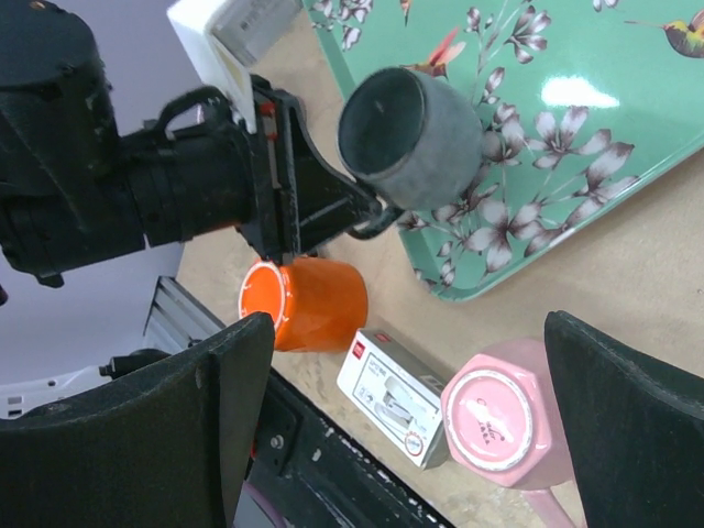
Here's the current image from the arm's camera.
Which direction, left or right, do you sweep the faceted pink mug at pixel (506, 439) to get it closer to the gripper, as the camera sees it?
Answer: Left
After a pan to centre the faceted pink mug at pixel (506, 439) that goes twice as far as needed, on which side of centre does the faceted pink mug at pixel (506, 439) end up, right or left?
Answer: Left
